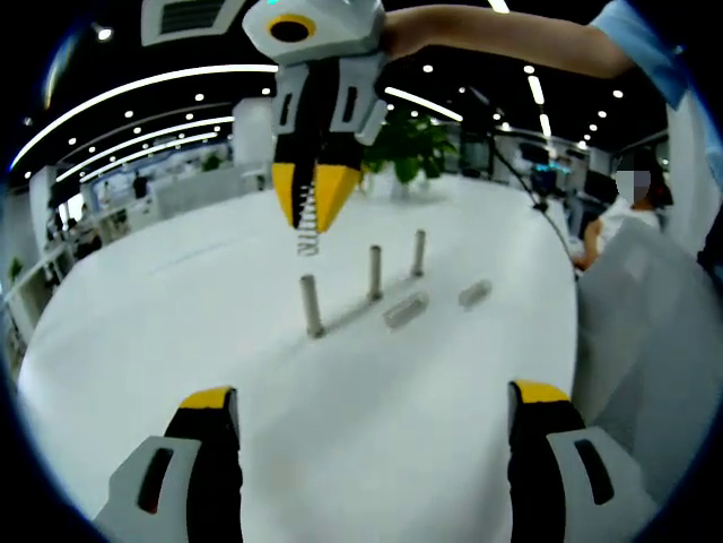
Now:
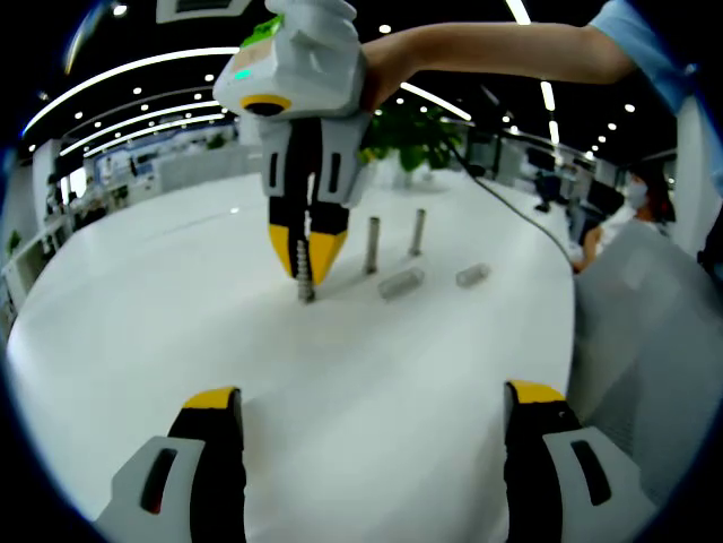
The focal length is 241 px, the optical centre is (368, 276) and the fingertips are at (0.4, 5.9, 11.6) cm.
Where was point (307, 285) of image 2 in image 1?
[314, 322]
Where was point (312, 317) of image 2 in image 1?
[319, 350]
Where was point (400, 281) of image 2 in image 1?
[404, 307]
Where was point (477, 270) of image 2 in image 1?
[479, 287]
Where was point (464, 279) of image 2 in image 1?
[467, 299]
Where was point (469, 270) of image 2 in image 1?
[471, 289]
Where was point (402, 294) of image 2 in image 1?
[407, 320]
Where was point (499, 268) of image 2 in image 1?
[501, 281]
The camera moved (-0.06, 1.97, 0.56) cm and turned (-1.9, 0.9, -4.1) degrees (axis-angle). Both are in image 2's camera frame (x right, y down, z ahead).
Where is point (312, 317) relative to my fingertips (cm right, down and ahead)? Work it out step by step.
Match in image 1: (319, 350)
Lens distortion: too large to triangulate
Depth by eye ≈ 18.7 cm
Right of the camera ≈ -4.5 cm
Down from the camera ≈ 3.2 cm
From the fingertips = (right, down, depth) - fingertips = (-4.5, 3.2, 18.7) - (0.4, 5.9, 11.6) = (-4.9, -2.7, 7.1) cm
Would the fingertips close on that exact spot? no
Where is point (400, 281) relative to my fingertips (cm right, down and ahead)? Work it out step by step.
Match in image 1: (404, 307)
Lens distortion: small
Without the rotation = (404, 307) rotated by (1.9, -0.9, 4.1) degrees = (398, 301)
Parallax in y = 301 - 281 = 20 px
Pixels from centre = 301 - 276 = 25 px
Depth = (focal length · move down - pixels from centre · move ahead) / parallax = (241 · 1.97 - 25 · 0.56) / 20 = (474.77 - 14) / 20 = 460.77 / 20 = 23.0 cm
Right of the camera = (x - centre x) · depth / focal length = (400 - 368) · 23.0 / 241 = 3.1 cm
Down from the camera = (y - centre y) · depth / focal length = (281 - 276) · 23.0 / 241 = 0.5 cm
From the fingertips = (right, down, depth) - fingertips = (3.1, 0.5, 23.0) - (0.4, 5.9, 11.6) = (2.7, -5.4, 11.4) cm
Would the fingertips close on that exact spot? no
